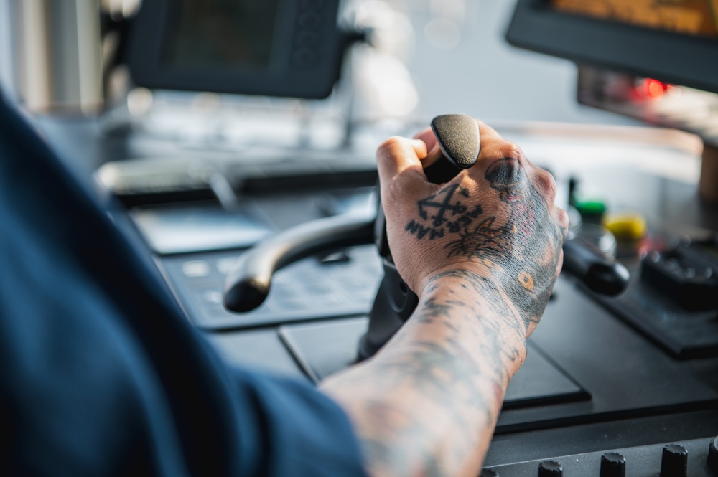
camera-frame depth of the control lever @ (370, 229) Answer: 72.1cm.
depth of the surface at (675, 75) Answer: 82.6cm.
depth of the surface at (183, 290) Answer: 77.7cm.
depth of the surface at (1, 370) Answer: 41.2cm.
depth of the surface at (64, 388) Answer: 41.9cm.
